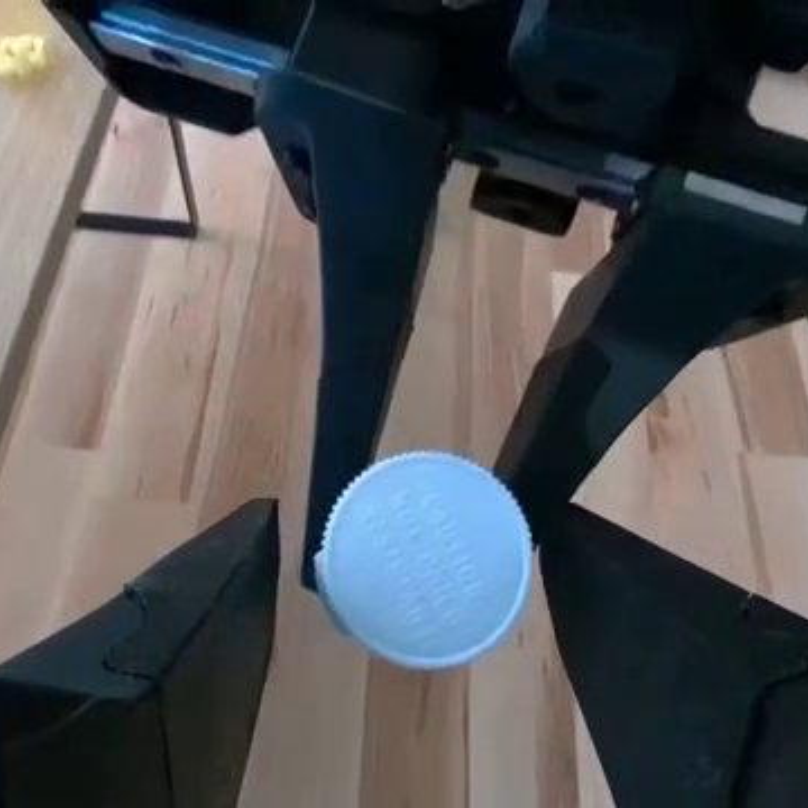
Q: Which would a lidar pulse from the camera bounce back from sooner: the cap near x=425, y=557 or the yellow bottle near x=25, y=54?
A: the cap
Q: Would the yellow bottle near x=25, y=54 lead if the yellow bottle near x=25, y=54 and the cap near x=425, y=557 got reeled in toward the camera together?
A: no
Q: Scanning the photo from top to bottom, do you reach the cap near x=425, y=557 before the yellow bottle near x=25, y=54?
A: no
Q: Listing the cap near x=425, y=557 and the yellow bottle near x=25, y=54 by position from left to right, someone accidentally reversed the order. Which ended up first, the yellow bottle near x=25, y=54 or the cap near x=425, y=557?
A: the cap
